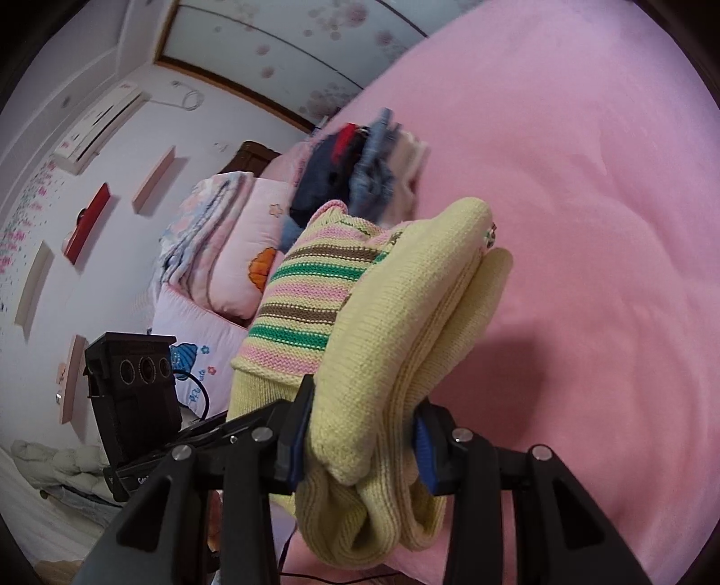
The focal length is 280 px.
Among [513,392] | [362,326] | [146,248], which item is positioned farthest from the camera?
[146,248]

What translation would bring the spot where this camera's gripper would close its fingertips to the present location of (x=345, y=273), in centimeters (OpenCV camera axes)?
(-1.0, -5.6, 1.7)

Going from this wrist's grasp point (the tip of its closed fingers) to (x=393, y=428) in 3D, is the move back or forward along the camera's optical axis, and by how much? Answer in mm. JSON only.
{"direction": "back", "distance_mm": 38}

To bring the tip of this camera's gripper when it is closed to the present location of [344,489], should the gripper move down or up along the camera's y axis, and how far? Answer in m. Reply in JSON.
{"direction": "down", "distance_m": 0.030}

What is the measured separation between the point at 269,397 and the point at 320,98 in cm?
251.3

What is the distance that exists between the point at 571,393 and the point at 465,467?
17.4cm

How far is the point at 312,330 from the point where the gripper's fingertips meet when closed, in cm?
3.8

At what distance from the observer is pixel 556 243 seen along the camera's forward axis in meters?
0.215

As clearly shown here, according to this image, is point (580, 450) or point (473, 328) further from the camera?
point (580, 450)

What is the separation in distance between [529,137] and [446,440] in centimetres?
38.3

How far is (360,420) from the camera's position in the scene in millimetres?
79

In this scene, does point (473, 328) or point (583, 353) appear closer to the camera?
point (473, 328)

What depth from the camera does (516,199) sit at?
0.267m

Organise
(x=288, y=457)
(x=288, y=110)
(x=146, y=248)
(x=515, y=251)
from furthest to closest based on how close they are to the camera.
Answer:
(x=288, y=110) > (x=146, y=248) > (x=515, y=251) > (x=288, y=457)

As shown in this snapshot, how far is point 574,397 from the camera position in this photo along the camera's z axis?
16.2 cm

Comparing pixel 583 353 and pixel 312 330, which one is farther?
pixel 583 353

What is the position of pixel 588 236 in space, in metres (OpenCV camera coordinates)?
(0.212, -0.069, 0.187)

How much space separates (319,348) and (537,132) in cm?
37.8

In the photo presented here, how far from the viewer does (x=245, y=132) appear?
1737mm

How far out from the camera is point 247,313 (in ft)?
3.064

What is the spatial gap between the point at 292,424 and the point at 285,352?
63mm

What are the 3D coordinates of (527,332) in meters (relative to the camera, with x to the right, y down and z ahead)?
(0.151, 0.020, 0.221)

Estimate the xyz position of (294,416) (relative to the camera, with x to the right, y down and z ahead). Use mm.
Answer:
(-22, 34, 84)

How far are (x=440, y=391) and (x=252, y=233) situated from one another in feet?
3.095

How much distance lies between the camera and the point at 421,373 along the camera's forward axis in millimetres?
99

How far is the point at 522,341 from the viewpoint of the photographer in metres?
0.221

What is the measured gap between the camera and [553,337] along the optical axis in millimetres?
199
